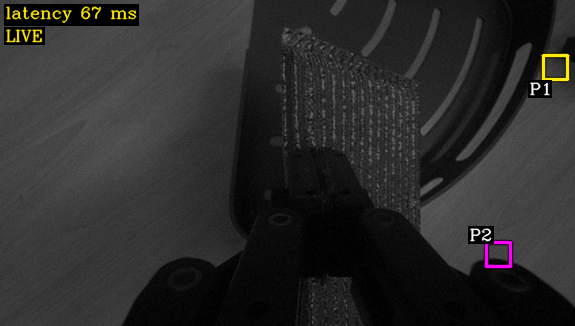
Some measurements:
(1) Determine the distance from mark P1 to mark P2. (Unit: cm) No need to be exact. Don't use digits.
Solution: Eighteen centimetres
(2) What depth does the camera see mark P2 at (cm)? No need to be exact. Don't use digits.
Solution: Twenty-five centimetres
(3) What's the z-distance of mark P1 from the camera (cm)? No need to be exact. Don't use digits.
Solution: Twenty-six centimetres
